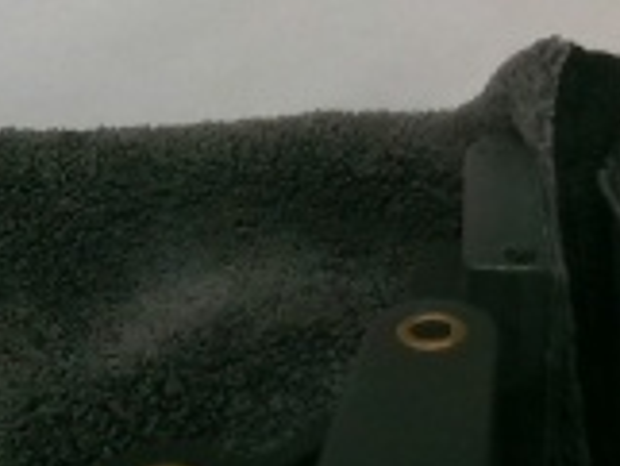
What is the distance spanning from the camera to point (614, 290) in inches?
3.28

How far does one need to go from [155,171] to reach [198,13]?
3.39 inches

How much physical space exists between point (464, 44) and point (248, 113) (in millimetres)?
50

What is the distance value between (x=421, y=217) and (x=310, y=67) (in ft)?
0.281

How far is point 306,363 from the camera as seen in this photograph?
10.4 cm

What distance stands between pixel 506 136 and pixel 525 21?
0.099 metres

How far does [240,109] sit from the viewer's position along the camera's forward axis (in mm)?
178

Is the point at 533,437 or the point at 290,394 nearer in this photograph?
the point at 533,437

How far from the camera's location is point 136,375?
0.106 m

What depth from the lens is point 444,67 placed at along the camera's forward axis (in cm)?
18.1

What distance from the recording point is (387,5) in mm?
189

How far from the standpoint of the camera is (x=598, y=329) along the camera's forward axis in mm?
85

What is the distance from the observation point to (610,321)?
0.277ft

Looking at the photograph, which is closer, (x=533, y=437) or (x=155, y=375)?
(x=533, y=437)

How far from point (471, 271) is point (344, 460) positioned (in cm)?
2.5

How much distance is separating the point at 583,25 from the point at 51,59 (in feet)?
0.383

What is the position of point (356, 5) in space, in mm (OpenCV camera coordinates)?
(11, -52, 189)

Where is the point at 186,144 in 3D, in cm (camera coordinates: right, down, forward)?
(-1.6, -1.2, 11.5)

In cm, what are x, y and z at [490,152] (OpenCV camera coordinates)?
(2.1, -0.9, 9.5)

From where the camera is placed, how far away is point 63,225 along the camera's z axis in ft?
0.369
